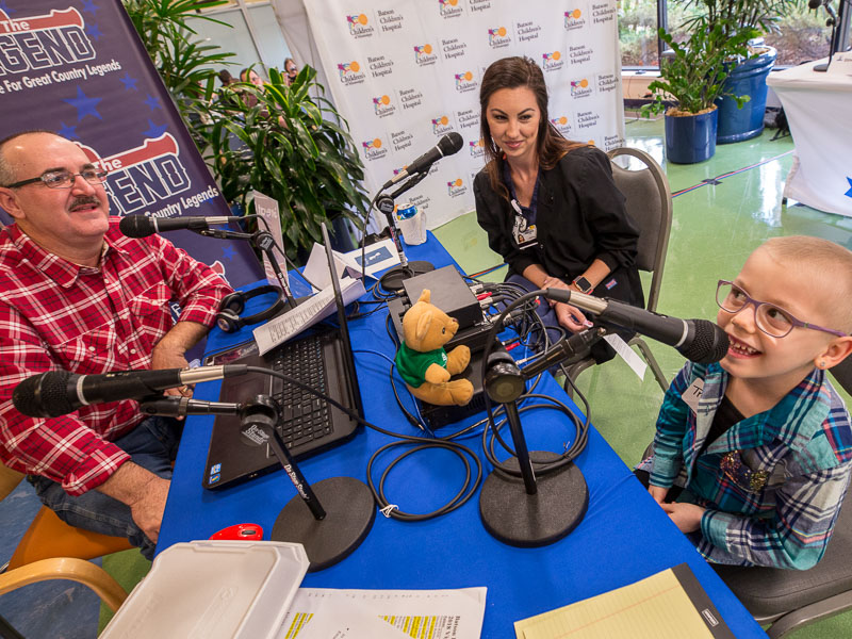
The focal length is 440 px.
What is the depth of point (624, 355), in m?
0.83
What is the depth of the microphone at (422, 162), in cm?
126.2
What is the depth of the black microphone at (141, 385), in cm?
60.4
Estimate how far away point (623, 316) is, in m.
0.53
